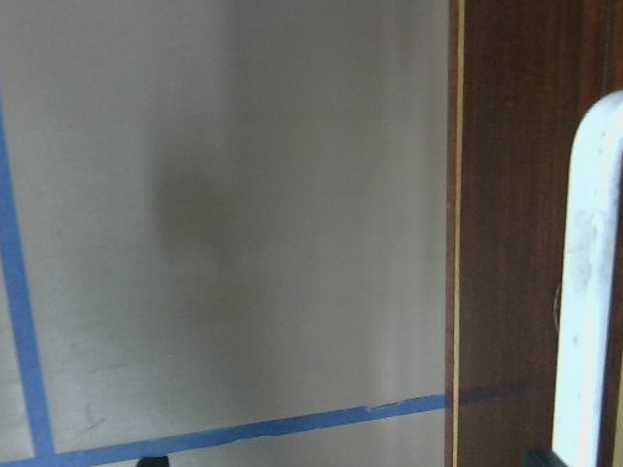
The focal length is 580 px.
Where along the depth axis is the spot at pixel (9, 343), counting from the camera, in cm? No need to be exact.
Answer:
That's 28 cm.
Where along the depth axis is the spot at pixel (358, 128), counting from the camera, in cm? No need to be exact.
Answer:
That's 30 cm.
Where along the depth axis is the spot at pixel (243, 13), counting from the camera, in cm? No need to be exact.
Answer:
That's 28 cm.
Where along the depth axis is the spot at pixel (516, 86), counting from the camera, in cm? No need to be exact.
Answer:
That's 25 cm.
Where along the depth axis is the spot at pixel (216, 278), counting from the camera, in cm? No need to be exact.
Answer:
That's 30 cm.
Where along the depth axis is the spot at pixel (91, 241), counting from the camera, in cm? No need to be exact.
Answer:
That's 28 cm.
